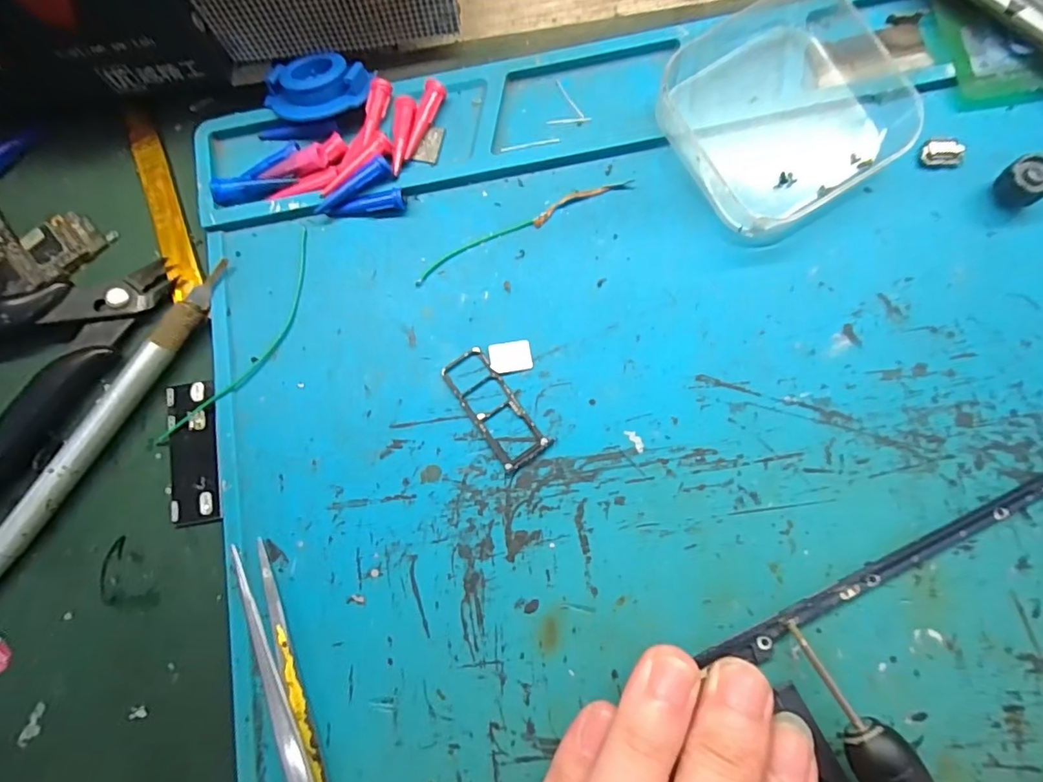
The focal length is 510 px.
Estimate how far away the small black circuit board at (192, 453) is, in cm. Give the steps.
Edge pixels: (188, 382), (194, 524)
True span ~ 4.4 cm
Span in pixels = sqrt((194 - 188)**2 + (524 - 382)**2) = 142 px
Distance from the camera = focal length * true span / span in pixels = 510 * 4.4 / 142 = 15.8 cm
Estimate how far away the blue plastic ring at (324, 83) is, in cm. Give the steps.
Edge pixels: (265, 98), (372, 79)
True span ~ 3.6 cm
Span in pixels = sqrt((372 - 265)**2 + (98 - 79)**2) = 109 px
Distance from the camera = focal length * true span / span in pixels = 510 * 3.6 / 109 = 16.8 cm
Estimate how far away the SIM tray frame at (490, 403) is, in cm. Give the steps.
Edge pixels: (458, 356), (532, 461)
True span ~ 3.9 cm
Span in pixels = sqrt((532 - 458)**2 + (461 - 356)**2) = 128 px
Distance from the camera = focal length * true span / span in pixels = 510 * 3.9 / 128 = 15.5 cm
